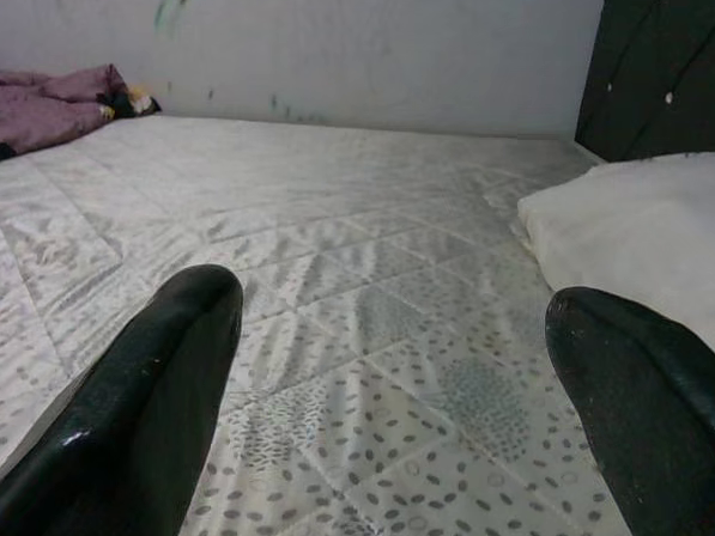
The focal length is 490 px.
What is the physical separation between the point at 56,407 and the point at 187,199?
0.72m

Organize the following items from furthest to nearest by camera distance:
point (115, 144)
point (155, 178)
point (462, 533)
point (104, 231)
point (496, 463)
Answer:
point (115, 144)
point (155, 178)
point (104, 231)
point (496, 463)
point (462, 533)

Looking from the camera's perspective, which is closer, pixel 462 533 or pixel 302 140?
pixel 462 533

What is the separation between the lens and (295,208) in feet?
2.38

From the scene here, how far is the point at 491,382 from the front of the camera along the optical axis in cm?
38.1

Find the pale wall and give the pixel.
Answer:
(341, 44)

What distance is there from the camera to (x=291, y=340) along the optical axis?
417 mm

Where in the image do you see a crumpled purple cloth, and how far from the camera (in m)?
(46, 103), 1.204 m

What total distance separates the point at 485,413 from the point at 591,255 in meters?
0.20

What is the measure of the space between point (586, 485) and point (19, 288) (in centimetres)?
51.6

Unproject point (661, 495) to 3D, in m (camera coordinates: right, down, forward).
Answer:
(0.043, 0.032, 0.068)

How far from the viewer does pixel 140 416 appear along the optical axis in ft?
0.20

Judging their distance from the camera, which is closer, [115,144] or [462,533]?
[462,533]

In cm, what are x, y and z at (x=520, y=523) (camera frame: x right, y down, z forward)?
(9.1, 14.3, 26.9)

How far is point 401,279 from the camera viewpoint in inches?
21.00

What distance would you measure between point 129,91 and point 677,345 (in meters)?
1.49

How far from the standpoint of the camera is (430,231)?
673mm

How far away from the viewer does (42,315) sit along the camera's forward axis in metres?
0.44

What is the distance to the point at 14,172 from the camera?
33.03 inches
